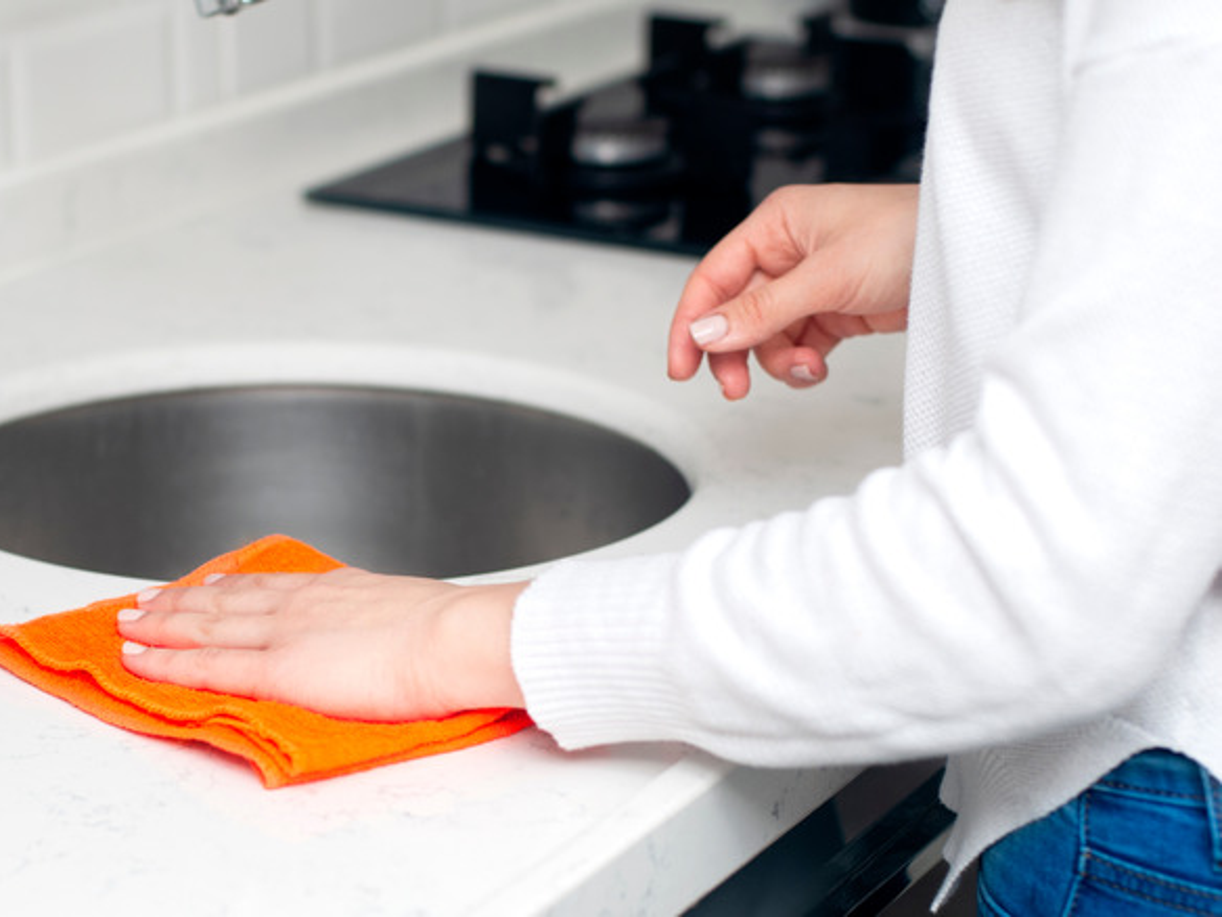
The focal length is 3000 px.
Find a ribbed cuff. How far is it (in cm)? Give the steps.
Pixel: (597, 650)
Edges: (591, 744), (605, 562)
Size in pixels = √((605 − 591)² + (744 − 562)²) = 183 px
Physical size ≈ 7.5 cm
Distance = focal length × physical size / size in pixels = 3000 × 7.5 / 183 = 123.0 cm
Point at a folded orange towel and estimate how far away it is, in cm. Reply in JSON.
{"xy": [222, 717], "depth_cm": 124.0}
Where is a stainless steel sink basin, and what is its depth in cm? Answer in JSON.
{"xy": [298, 480], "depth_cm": 176.5}
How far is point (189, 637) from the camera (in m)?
1.301
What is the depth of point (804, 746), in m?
1.199
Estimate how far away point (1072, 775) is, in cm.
123.9
